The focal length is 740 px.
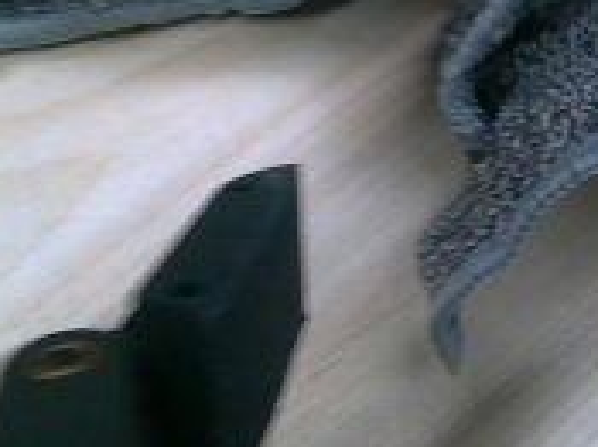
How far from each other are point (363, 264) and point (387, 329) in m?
0.01

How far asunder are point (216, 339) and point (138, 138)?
0.09 m

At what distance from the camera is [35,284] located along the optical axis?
143 millimetres

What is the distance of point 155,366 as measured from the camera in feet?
0.24

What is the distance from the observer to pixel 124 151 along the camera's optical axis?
153 millimetres

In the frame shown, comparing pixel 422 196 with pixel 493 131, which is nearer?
pixel 493 131

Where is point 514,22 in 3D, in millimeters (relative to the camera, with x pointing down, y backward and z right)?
(-39, -138, 42)

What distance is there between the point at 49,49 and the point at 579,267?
117 mm

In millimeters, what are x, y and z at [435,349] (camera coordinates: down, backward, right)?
(23, -133, 25)

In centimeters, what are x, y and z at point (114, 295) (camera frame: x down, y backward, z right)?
(1.3, -14.2, -3.2)

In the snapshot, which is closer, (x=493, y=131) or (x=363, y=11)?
(x=493, y=131)

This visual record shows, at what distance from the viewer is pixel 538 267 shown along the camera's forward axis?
141 mm

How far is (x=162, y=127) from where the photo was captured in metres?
0.15

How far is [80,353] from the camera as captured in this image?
0.07 m

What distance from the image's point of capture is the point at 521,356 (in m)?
0.13

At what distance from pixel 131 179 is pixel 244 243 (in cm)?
7.5

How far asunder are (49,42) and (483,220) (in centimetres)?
10.1

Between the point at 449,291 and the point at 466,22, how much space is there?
0.197 feet

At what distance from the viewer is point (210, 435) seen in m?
0.07

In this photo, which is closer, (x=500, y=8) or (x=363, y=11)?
(x=500, y=8)

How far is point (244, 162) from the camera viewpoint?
0.15 meters
